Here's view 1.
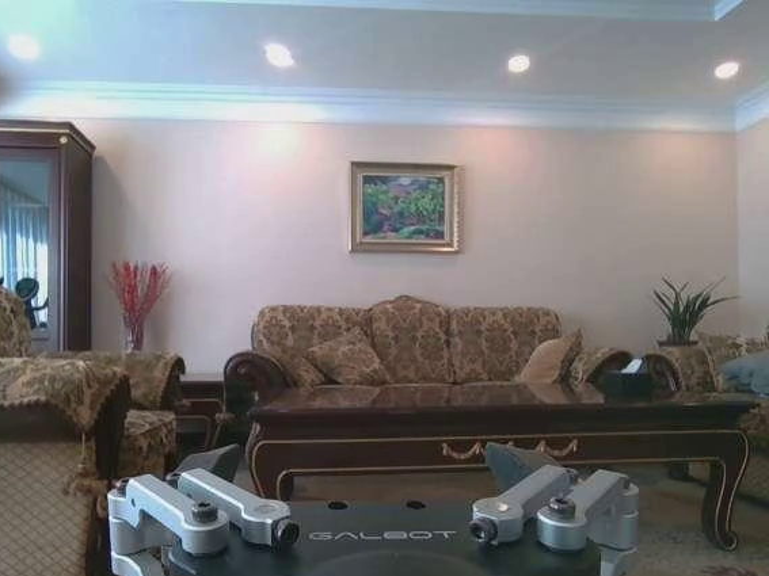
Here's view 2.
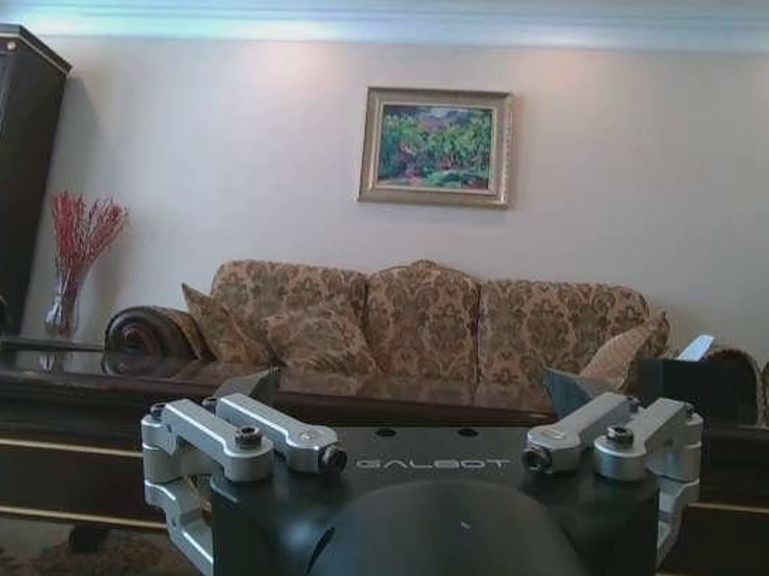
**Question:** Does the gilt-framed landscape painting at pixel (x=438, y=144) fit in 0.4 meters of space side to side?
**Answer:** no

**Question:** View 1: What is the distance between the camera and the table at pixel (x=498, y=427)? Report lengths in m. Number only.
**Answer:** 1.75

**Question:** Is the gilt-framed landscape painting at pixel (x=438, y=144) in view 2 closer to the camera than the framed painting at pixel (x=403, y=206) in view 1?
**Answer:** yes

